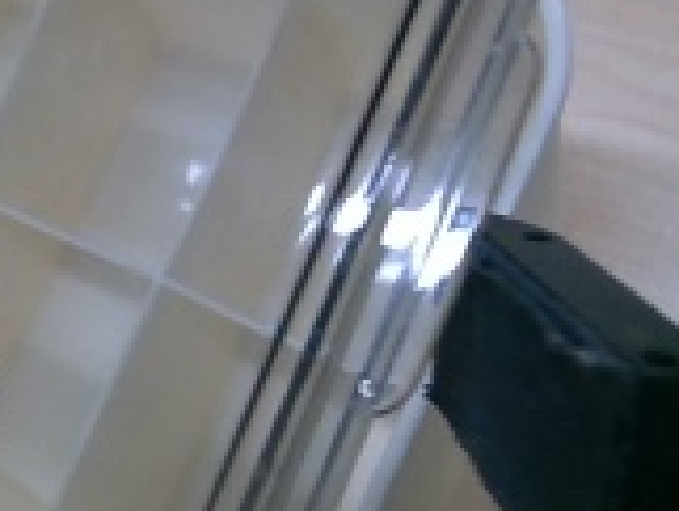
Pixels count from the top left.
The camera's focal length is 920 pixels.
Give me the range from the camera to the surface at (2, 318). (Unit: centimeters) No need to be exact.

23 centimeters

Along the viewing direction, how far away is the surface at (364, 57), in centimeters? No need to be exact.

20 centimeters

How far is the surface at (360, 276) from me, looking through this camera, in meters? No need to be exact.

0.12 meters

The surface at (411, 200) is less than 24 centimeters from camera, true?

yes

